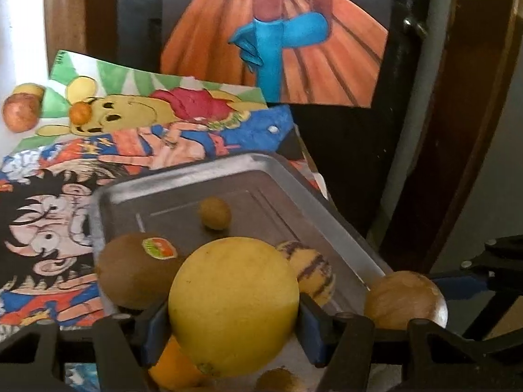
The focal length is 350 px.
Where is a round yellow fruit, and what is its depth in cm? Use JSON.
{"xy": [232, 305], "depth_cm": 12.0}
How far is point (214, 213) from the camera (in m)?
0.291
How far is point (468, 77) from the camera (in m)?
0.663
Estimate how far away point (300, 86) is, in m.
0.863
